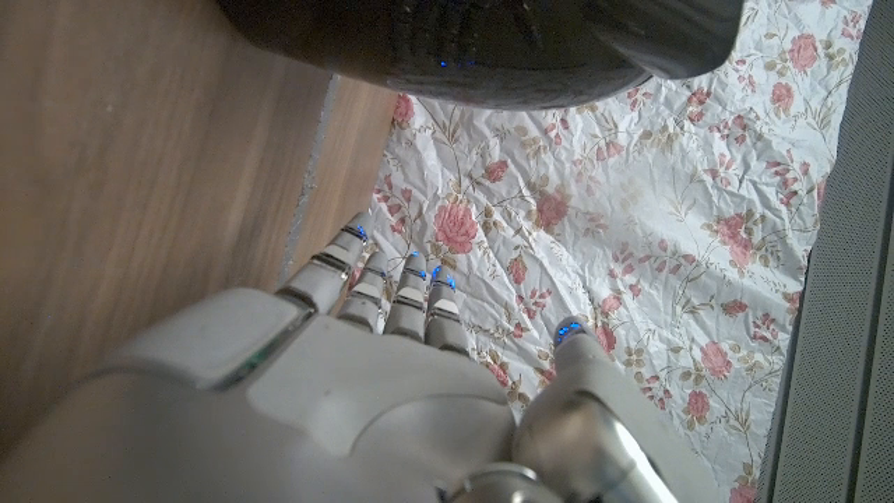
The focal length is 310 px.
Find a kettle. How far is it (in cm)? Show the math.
Position in the image: (488, 41)
Endpoints: (284, 55), (728, 55)
Apparent size = 728 - 284 = 444 px
Real size ≈ 18.7 cm
Distance = focal length * real size / apparent size = 310 * 18.7 / 444 = 13.1 cm
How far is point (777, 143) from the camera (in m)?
0.560
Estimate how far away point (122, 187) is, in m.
0.106
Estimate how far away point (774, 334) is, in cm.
56.1
